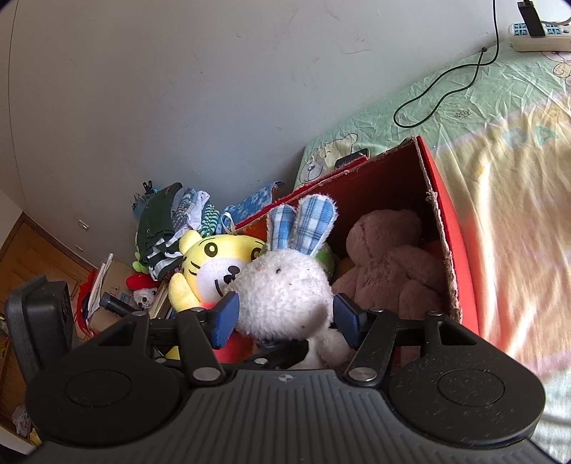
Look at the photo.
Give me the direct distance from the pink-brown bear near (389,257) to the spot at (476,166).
7.8 inches
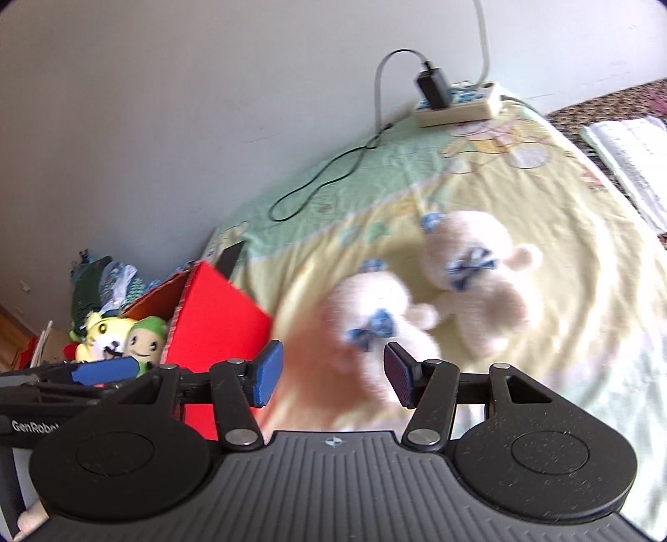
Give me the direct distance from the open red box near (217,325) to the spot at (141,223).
27.7 inches
